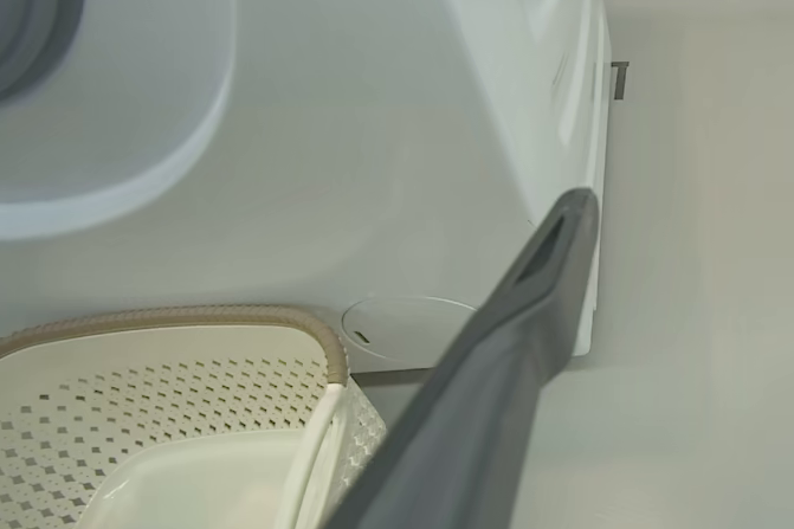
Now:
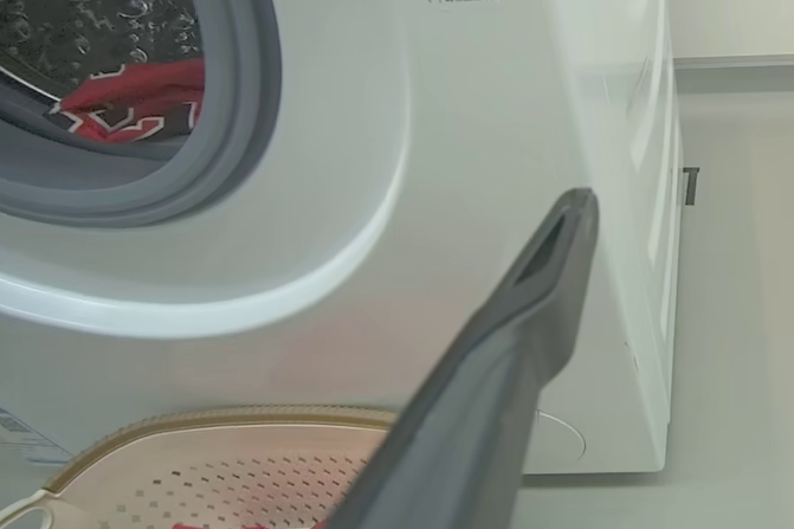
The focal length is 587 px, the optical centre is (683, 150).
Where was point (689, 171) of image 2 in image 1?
[617, 65]
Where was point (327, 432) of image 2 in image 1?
[219, 333]
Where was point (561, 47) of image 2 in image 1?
out of view
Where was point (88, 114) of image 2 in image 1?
out of view
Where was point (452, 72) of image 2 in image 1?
out of view
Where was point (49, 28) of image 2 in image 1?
out of view
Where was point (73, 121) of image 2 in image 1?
out of view
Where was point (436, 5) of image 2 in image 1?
out of view
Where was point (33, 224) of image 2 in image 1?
out of view
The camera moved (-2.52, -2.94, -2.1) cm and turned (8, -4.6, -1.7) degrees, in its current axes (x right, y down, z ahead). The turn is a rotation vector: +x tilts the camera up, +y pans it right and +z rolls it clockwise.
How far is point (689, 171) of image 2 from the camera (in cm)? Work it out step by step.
Match in image 1: (617, 65)
Lens distortion: small
Corrected for the turn = (617, 65) rotated by (-8, 4.6, 1.7) degrees = (666, 147)
Disparity in y = 147 − 171 = -24 px
Pixels from centre = 147 − 150 = -3 px
Depth = (focal length × move down − pixels from centre × move ahead) ÷ disparity = (587 × (-2.94) − (-3) × (-2.1)) ÷ (-24) = (-1725.78 − 6.3) ÷ (-24) = -1732.08 ÷ (-24) = 72.2 cm
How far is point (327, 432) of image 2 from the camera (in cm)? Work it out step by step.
Match in image 1: (219, 333)
Lens distortion: too large to triangulate
Depth by eye ≈ 35.8 cm
